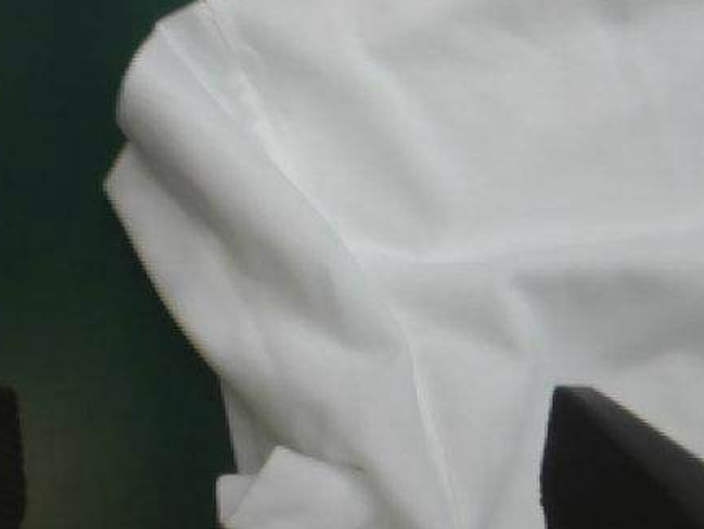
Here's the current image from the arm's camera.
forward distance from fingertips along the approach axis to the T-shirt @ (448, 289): 129 millimetres
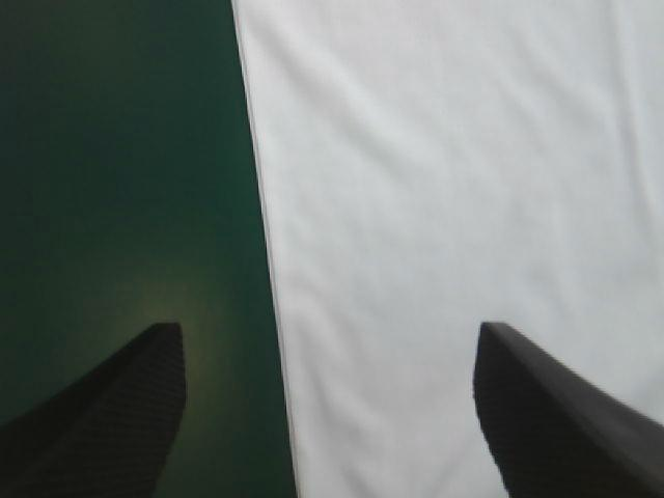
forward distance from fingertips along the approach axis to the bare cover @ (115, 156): 137 millimetres
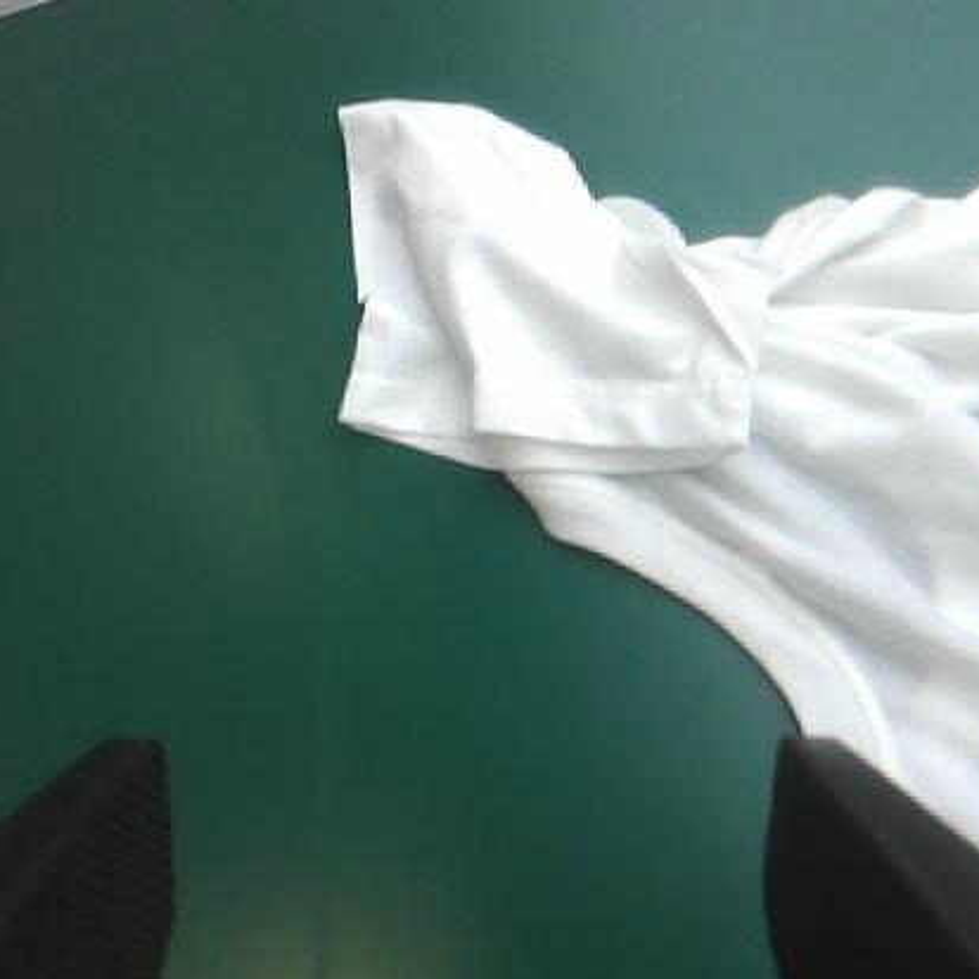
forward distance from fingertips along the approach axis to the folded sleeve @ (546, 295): 346 millimetres
